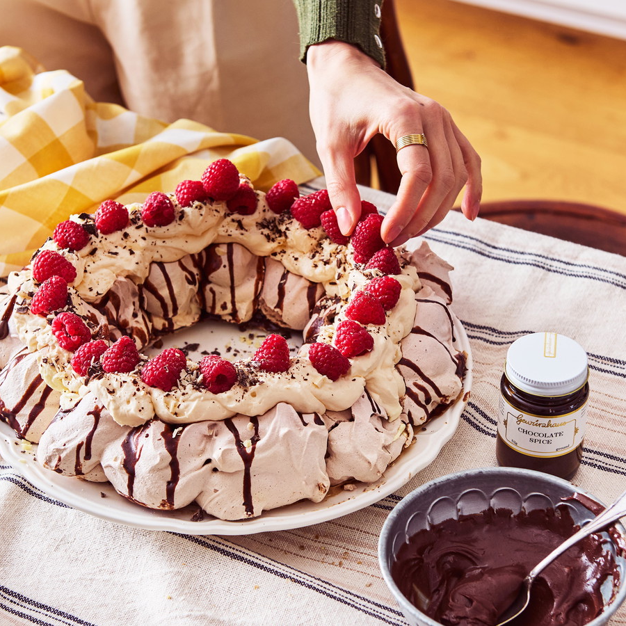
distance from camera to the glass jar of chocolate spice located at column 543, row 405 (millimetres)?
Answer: I'd say 883mm.
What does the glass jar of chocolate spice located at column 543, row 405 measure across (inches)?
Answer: Close to 2.1in.
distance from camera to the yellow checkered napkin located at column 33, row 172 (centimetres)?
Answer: Estimated at 119.3cm.
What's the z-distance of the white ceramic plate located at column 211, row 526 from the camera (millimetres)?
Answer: 893mm.
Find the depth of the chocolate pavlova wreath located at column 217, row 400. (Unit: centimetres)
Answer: 91.1cm from the camera.
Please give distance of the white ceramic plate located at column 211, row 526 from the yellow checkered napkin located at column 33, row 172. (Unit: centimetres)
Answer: It comes to 41.5cm.
